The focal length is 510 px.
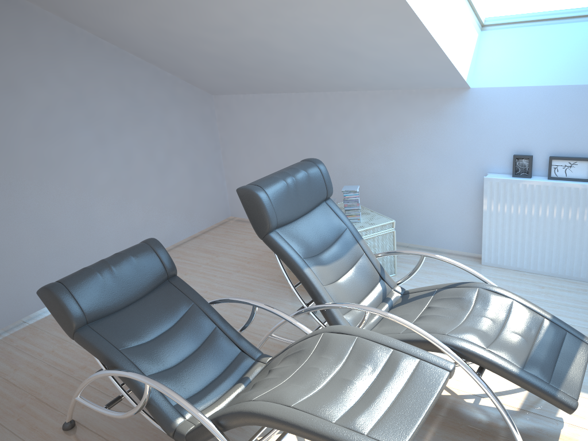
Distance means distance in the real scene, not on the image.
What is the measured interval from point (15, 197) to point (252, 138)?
8.09ft

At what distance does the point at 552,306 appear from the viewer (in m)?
3.72

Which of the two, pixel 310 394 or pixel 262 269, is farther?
pixel 262 269

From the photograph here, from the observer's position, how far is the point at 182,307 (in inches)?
116

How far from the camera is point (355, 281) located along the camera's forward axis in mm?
3216

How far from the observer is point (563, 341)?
8.82 ft

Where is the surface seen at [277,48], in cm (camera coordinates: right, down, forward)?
(-13, -137, 405)

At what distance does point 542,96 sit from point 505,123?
34cm

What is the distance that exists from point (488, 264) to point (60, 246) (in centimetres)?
375

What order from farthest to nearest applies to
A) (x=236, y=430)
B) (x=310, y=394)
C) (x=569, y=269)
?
1. (x=569, y=269)
2. (x=236, y=430)
3. (x=310, y=394)

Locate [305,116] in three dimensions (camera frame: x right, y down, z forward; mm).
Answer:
(113, -1054, 5150)

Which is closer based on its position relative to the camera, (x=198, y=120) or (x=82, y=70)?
(x=82, y=70)

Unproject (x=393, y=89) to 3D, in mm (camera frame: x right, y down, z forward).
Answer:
(876, -1160, 4501)

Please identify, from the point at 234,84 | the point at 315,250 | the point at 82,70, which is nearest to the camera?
the point at 315,250

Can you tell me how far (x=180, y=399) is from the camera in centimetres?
216

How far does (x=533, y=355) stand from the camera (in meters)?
2.55

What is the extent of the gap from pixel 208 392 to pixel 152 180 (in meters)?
3.08

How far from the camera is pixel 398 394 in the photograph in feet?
6.58

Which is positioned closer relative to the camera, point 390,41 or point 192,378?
point 192,378

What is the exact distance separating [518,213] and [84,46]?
3944 millimetres

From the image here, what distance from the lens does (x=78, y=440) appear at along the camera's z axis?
2907 mm

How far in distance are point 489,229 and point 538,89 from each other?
1180 millimetres

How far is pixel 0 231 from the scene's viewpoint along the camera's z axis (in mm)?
4059
